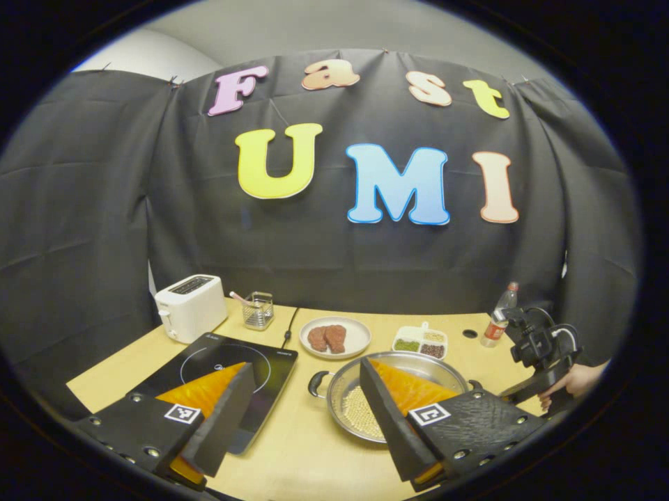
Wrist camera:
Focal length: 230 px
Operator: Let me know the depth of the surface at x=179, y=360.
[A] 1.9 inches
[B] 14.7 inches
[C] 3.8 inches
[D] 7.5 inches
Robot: B
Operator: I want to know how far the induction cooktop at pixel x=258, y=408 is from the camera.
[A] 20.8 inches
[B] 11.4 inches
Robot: B
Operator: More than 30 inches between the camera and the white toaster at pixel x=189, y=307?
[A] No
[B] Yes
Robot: A
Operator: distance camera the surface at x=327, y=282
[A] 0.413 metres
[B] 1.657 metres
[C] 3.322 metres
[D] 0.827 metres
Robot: D
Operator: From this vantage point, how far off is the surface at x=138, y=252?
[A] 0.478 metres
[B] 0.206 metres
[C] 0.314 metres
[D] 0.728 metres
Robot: D
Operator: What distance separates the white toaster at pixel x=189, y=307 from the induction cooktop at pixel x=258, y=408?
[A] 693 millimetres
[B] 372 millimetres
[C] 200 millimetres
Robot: B
